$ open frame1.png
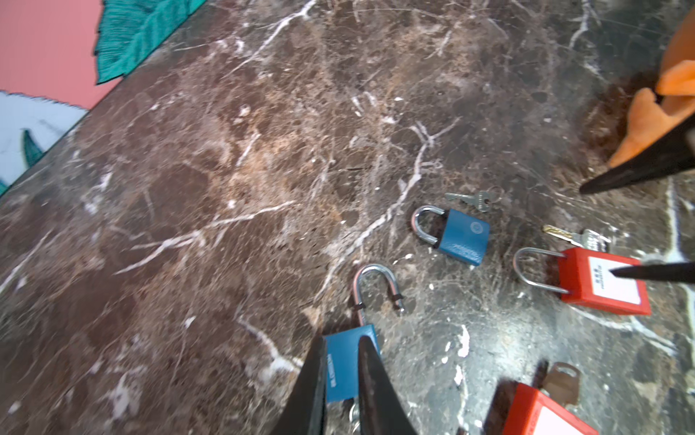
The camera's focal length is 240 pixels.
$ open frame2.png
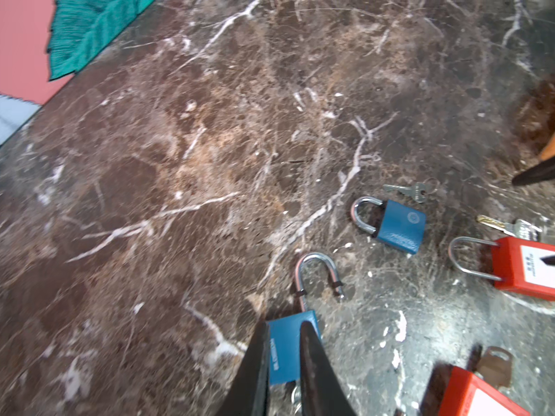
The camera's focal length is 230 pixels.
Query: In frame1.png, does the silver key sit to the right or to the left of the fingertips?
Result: right
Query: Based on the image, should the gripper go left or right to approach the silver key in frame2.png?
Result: right
